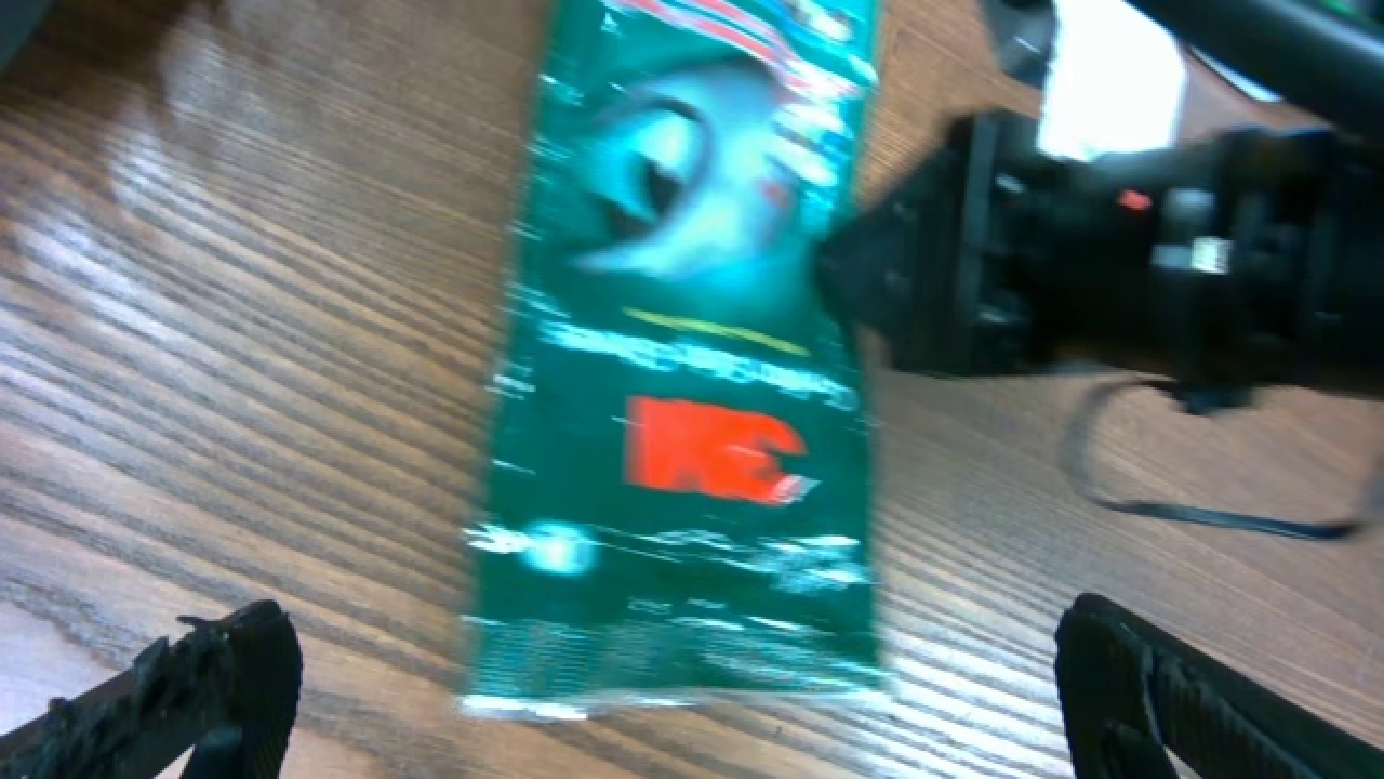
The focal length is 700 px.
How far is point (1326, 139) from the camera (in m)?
0.138
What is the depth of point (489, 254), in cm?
23.2
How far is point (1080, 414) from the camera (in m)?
0.320
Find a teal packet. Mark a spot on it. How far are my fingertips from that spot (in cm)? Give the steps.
Where the fingertips would meet: pixel (686, 639), depth ≈ 9.5 cm
Teal packet: pixel (671, 533), depth ≈ 22.4 cm
Ahead = object depth − fingertip depth = 22.4 − 9.5 = 12.9 cm
Right of the fingertips ≈ -0.6 cm
Down from the fingertips ≈ 1.2 cm
Distance = √(ahead² + right² + down²) = √(12.9² + (-0.6)² + 1.2²) = 13.0 cm
